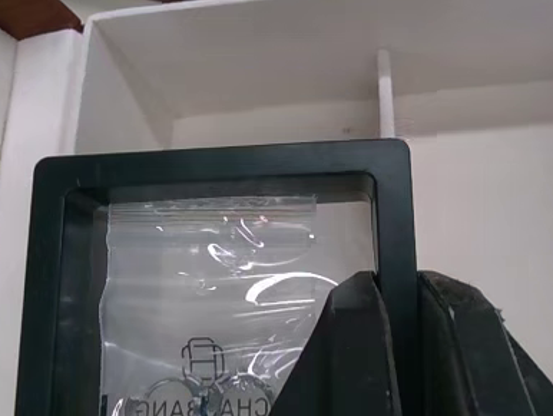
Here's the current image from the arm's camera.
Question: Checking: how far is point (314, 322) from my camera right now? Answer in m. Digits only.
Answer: 0.099

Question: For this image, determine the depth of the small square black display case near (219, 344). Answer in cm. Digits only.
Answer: 10.1

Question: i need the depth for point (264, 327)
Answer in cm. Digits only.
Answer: 10.0

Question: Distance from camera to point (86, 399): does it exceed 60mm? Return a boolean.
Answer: true

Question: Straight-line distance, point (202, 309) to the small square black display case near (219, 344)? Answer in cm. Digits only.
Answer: 0.7

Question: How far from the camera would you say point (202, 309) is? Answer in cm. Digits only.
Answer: 10.3

